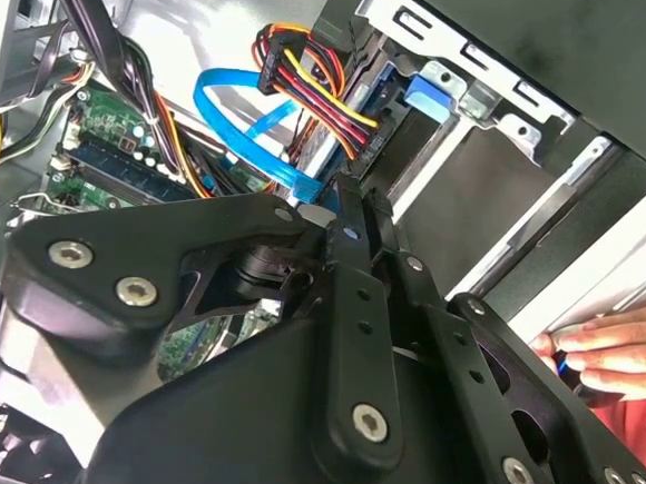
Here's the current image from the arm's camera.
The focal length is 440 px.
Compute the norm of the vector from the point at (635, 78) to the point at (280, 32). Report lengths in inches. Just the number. 4.7
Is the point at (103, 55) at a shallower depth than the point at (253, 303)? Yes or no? No.
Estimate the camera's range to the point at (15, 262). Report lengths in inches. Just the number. 2.6
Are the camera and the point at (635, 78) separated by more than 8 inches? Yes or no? No.
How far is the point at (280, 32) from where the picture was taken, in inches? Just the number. 6.3
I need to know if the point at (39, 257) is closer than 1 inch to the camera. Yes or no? No.
